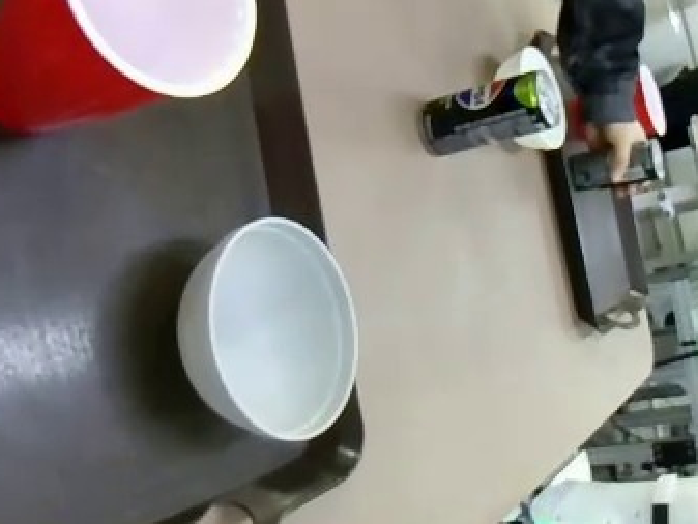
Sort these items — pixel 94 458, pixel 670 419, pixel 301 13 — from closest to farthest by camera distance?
pixel 94 458
pixel 301 13
pixel 670 419

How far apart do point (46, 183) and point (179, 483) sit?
17.1 cm

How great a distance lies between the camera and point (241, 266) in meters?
0.415

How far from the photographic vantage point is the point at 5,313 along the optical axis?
1.058 ft

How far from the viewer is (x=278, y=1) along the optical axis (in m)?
0.472

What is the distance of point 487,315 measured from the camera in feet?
2.388

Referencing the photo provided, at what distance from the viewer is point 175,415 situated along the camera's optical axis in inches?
15.60

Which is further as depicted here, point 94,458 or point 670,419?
point 670,419

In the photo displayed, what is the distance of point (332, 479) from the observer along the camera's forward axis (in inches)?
17.63

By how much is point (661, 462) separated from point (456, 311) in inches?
100.09

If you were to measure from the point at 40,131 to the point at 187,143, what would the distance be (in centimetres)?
10.3

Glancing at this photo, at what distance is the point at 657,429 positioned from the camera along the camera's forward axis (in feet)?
9.336

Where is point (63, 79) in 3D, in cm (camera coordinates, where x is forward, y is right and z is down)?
(27.1, -11.2, -7.0)

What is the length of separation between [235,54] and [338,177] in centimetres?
26.5

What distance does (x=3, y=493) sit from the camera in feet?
0.998

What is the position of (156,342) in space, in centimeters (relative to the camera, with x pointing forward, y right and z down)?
(39.5, -10.4, 4.3)

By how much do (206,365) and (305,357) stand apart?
0.286ft

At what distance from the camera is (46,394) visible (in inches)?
13.16

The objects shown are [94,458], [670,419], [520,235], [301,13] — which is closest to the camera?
[94,458]

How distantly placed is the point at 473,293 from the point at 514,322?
0.091 m

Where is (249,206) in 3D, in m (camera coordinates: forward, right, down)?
(0.465, -0.062, -0.035)

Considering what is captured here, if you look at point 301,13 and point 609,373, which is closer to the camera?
point 301,13

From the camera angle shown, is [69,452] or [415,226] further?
[415,226]
